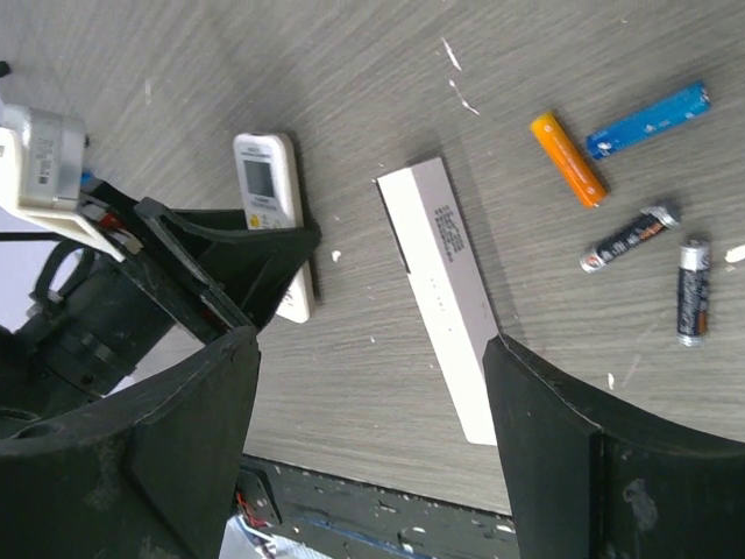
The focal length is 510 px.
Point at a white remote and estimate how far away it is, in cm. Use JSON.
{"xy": [263, 150], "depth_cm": 31.6}
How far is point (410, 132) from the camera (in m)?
0.264
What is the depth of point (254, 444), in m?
0.557
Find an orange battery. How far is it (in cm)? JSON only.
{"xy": [551, 136], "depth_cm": 20.6}
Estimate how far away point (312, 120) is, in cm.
31.0
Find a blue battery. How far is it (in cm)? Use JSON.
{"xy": [685, 105], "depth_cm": 17.3}
